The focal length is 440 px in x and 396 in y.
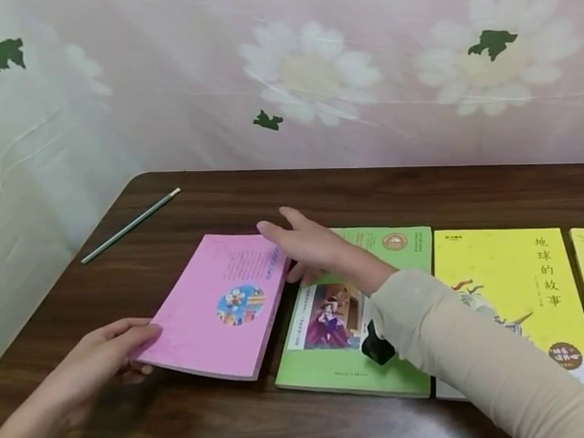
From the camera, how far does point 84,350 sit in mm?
466

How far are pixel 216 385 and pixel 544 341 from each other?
1.203 feet

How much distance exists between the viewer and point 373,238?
598mm

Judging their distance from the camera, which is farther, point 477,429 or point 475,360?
point 477,429

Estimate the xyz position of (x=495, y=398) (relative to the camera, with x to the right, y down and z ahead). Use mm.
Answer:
(154, 151, 326)

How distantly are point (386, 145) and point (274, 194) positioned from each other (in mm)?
209

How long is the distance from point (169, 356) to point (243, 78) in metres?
0.389

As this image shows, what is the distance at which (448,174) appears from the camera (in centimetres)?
69.7

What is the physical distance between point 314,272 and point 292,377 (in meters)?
0.134

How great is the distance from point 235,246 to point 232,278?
0.059 m

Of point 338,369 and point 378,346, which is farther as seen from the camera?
point 338,369

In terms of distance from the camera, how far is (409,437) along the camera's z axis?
0.440 meters

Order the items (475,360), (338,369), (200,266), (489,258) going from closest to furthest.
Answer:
(475,360), (338,369), (489,258), (200,266)

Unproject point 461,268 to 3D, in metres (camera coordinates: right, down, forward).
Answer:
(0.215, 0.071, 0.543)

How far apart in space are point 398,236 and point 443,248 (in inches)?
2.45

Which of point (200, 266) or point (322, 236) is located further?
point (200, 266)

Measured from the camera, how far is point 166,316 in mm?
549

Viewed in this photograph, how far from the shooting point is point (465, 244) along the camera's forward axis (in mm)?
565

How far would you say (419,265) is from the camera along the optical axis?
0.553 metres

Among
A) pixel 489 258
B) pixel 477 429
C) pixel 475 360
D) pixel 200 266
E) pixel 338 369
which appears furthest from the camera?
pixel 200 266

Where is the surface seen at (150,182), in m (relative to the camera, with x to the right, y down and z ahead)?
(-0.249, -0.074, 0.846)

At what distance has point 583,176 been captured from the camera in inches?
24.21

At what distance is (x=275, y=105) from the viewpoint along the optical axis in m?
0.641
